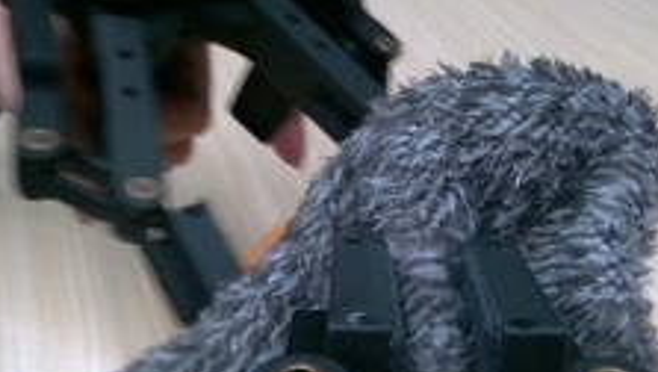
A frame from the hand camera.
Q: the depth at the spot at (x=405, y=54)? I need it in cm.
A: It's roughly 44.1 centimeters from the lens.
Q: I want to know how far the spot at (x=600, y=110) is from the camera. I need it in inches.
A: 3.5 inches.
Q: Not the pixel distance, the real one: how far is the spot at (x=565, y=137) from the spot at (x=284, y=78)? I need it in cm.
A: I get 10.6 centimeters.
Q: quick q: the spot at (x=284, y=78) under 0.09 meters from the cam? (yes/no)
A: no
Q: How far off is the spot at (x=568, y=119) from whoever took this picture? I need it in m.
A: Roughly 0.088 meters from the viewpoint.
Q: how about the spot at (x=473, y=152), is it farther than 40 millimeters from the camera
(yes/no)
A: yes
